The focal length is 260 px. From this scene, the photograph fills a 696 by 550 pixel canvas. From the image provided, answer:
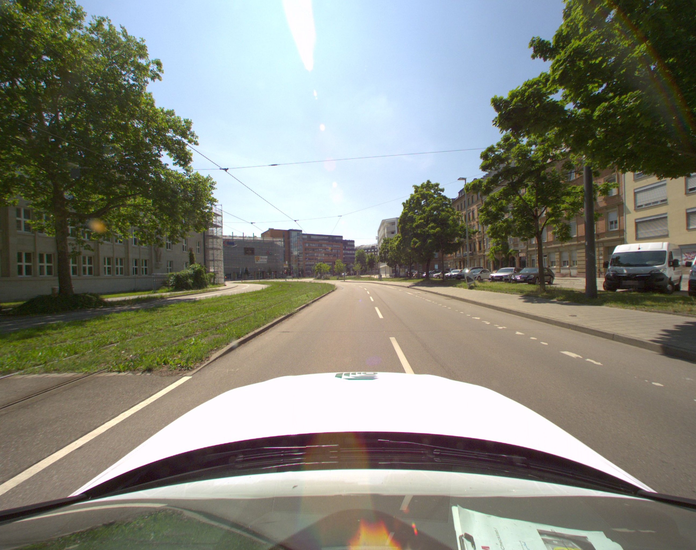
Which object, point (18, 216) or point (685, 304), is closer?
point (685, 304)

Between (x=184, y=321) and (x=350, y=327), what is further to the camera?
(x=184, y=321)

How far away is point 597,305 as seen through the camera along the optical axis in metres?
9.50

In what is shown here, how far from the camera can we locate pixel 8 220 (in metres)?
19.7

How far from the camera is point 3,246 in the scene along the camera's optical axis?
19.5 m

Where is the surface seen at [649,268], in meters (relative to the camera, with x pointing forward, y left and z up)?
(11.79, -13.41, 0.24)

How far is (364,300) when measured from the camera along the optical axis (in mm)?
15621

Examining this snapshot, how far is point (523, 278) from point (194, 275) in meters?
35.4

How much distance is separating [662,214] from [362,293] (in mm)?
26222

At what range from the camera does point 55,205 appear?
1705 centimetres

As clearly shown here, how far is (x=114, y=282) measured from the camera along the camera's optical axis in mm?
27775

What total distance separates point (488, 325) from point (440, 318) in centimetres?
172

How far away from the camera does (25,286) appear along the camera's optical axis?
20393 mm

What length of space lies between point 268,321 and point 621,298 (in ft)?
44.9

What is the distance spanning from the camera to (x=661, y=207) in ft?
72.3

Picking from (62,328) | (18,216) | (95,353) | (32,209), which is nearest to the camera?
(95,353)

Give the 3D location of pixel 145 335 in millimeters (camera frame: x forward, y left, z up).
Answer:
(7095, 5644, -1679)

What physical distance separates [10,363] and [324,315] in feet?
24.1

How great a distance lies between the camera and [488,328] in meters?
7.32

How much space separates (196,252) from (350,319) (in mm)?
42074

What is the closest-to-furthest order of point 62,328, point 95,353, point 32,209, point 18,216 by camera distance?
point 95,353, point 62,328, point 32,209, point 18,216

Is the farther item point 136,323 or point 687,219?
point 687,219

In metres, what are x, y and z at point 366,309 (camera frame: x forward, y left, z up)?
(11.64, -0.63, -1.60)
